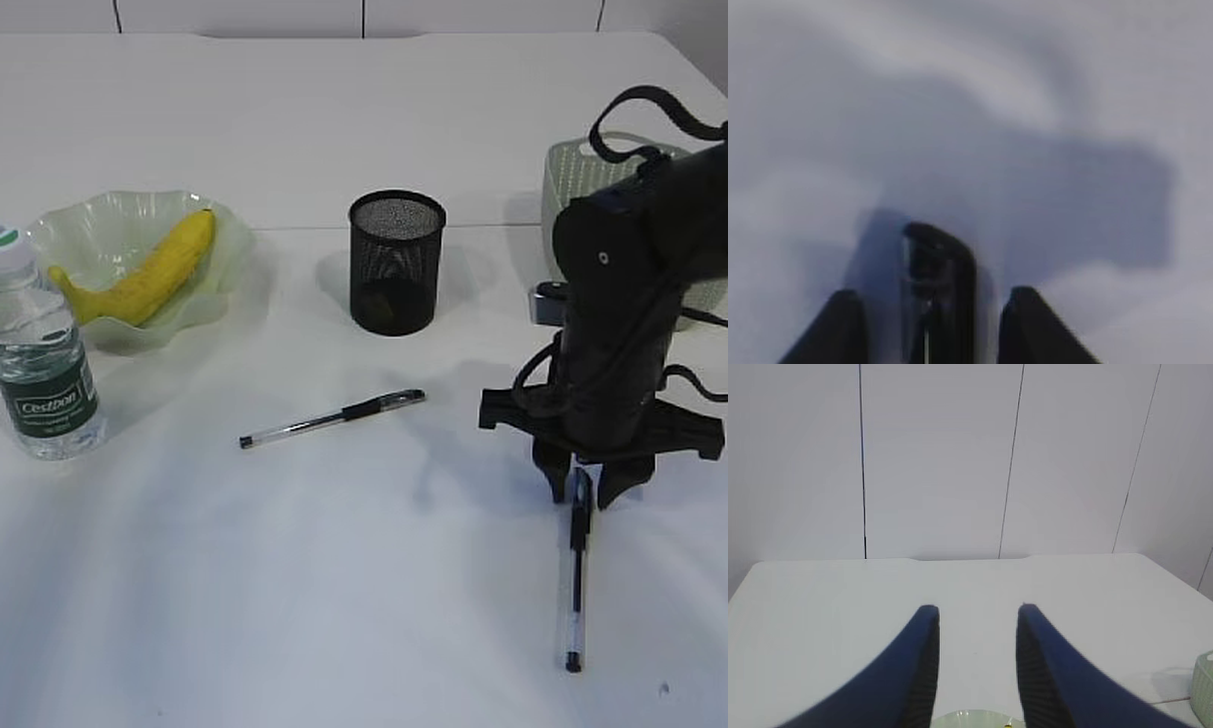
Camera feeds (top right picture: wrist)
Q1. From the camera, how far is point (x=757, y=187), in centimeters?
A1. 11.3 cm

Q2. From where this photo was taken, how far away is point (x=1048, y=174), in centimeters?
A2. 11.8 cm

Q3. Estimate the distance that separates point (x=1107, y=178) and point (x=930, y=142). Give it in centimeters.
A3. 3.2 cm

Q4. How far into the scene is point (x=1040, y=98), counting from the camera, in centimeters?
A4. 11.5 cm

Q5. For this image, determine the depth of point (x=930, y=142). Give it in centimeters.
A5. 11.4 cm

